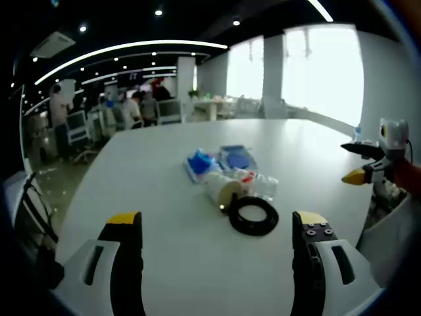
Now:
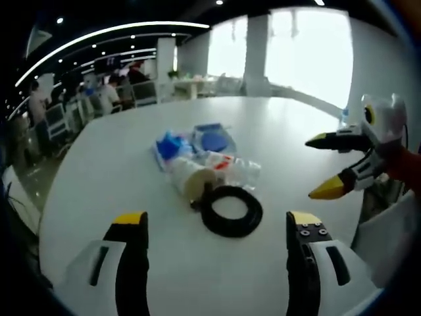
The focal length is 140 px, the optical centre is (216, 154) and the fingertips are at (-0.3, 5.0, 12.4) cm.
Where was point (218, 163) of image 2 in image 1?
[244, 177]
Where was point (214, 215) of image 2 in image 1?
[240, 218]
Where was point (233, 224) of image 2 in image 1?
[255, 225]
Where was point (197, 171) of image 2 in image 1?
[228, 183]
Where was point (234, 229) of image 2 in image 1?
[256, 229]
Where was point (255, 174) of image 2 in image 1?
[273, 188]
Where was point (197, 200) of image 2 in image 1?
[227, 206]
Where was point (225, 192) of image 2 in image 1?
[249, 202]
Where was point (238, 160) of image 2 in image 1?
[260, 176]
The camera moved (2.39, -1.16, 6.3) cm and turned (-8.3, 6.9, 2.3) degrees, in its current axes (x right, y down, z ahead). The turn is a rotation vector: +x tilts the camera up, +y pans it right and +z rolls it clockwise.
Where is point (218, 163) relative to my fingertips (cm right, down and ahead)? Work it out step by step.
Match in image 1: (244, 177)
Lens distortion: small
Without the rotation = (244, 177) rotated by (8.3, -6.9, -2.3) degrees = (227, 156)
Shift in x = 227 - 218 = 9 px, too small to triangulate
Estimated depth: about 27.6 cm
Right of the camera: about 0.3 cm
Down from the camera: about 1.9 cm
Offset = (right, down, depth) - fingertips = (0.3, 1.9, 27.6) - (-0.3, 5.0, 12.4) = (0.6, -3.1, 15.2) cm
Is that point where the fingertips would close? no
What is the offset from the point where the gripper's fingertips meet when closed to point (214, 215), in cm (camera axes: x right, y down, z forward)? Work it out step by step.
Match in image 1: (240, 218)
Lens distortion: too large to triangulate
Estimated depth: about 21.9 cm
Right of the camera: about -0.3 cm
Down from the camera: about 10.2 cm
Offset = (right, down, depth) - fingertips = (-0.3, 10.2, 21.9) - (-0.3, 5.0, 12.4) = (0.0, 5.2, 9.5) cm
Is that point where the fingertips would close? no
